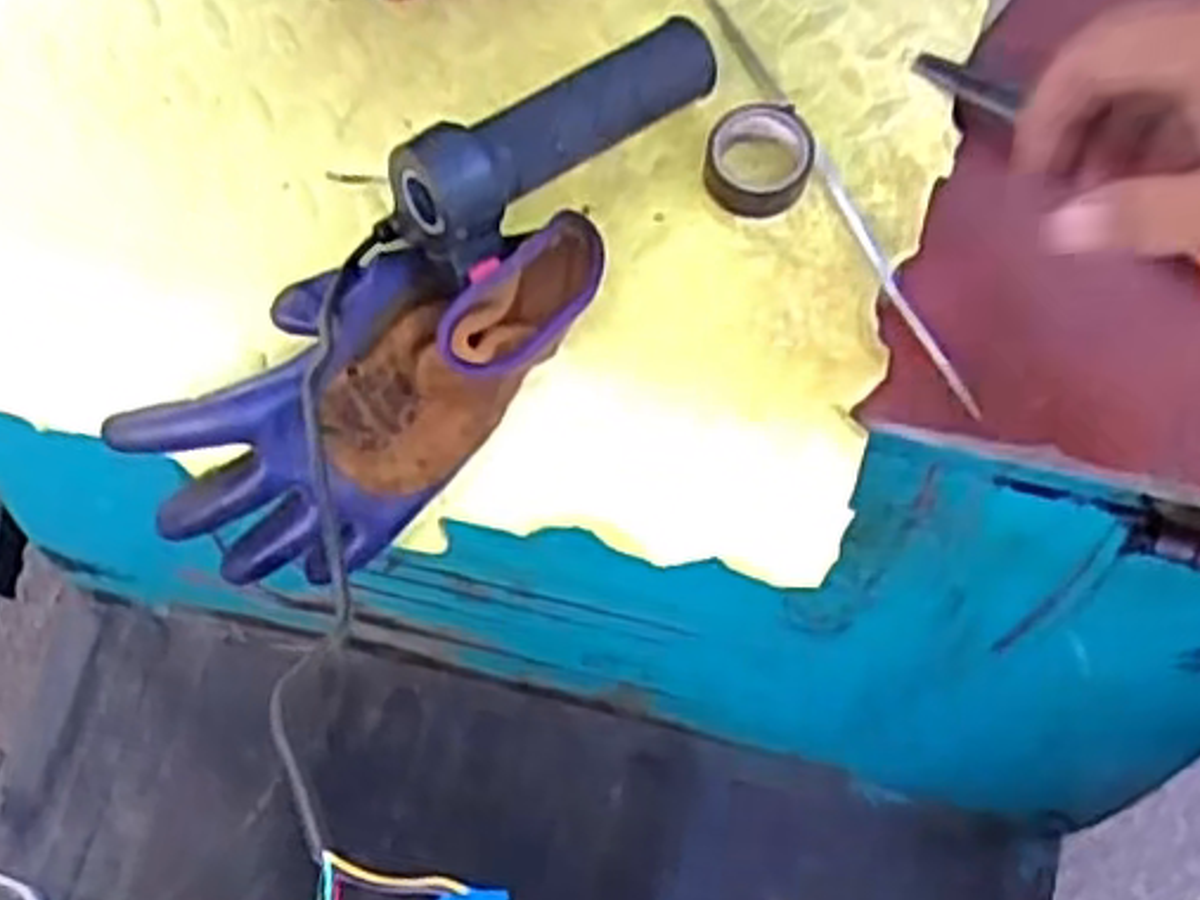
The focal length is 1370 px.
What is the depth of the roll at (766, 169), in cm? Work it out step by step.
Edges: (759, 102), (759, 221)
Physical size ~ 5.0 cm
Apparent size = 221 - 102 = 119 px
Distance from the camera = focal length * physical size / apparent size = 1370 * 5.0 / 119 = 57.6 cm
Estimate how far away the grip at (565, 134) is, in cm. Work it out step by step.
Edges: (399, 231), (704, 33)
Physical size ~ 15.2 cm
Apparent size = sqrt((704 - 399)**2 + (231 - 33)**2) = 364 px
Distance from the camera = focal length * physical size / apparent size = 1370 * 15.2 / 364 = 57.2 cm
